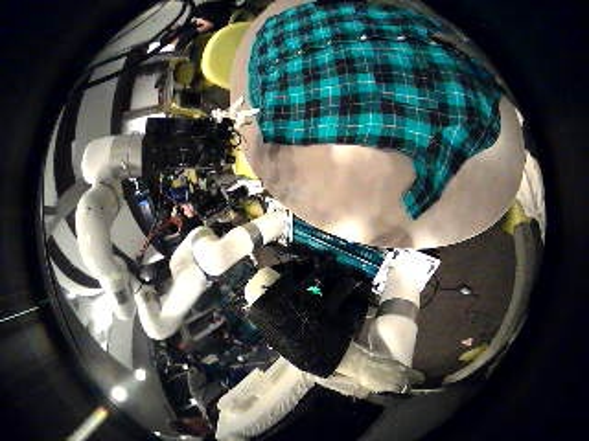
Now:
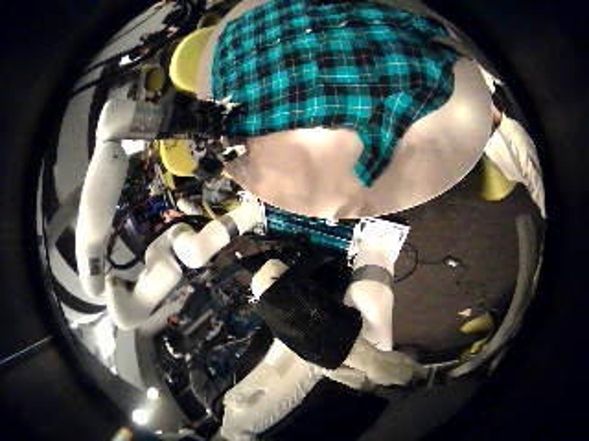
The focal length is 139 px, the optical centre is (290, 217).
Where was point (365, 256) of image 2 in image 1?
[393, 286]
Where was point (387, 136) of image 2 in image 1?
[442, 170]
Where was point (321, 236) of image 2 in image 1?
[348, 257]
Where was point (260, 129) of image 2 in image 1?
[303, 138]
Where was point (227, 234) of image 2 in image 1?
[251, 242]
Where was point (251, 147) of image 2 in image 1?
[290, 157]
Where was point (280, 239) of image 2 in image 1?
[305, 254]
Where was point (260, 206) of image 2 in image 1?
[288, 217]
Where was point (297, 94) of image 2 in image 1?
[349, 106]
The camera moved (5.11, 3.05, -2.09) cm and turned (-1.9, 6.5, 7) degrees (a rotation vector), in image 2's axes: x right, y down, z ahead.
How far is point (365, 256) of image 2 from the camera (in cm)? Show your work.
In image 1: (393, 286)
Lens distortion: too large to triangulate
Depth ≈ 28.8 cm
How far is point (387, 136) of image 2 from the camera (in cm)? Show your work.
In image 1: (442, 170)
Lens distortion: too large to triangulate
Depth ≈ 17.9 cm
